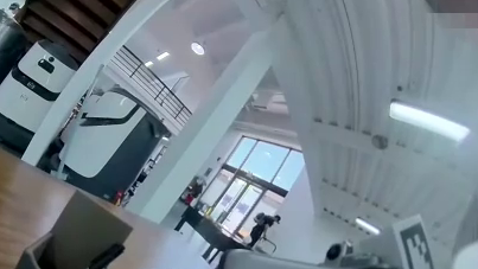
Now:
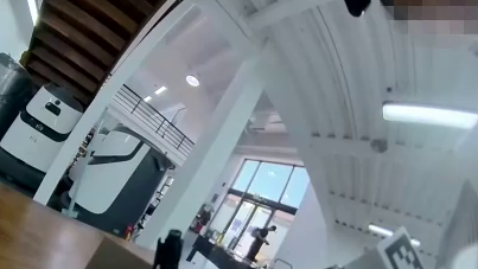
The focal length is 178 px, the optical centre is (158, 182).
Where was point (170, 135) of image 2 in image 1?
[168, 103]
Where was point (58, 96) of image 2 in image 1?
[52, 53]
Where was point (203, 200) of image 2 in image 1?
[196, 173]
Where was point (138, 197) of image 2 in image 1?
[130, 162]
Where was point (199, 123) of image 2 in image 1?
[200, 93]
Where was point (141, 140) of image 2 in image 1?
[138, 103]
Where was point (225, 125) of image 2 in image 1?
[228, 95]
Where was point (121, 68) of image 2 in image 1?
[122, 27]
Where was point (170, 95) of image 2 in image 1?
[172, 62]
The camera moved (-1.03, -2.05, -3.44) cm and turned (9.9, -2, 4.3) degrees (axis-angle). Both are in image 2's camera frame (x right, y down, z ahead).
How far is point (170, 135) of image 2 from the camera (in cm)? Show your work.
In image 1: (168, 103)
Lens distortion: small
With the camera's turn undone = (168, 103) rotated by (-9.9, 2, -4.3) degrees = (169, 137)
Shift in y = 137 - 135 = 2 px, too small to triangulate
Depth by eye ~ 719.5 cm
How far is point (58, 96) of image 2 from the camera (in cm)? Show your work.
In image 1: (52, 53)
Lens distortion: too large to triangulate
Depth by eye ~ 155.4 cm
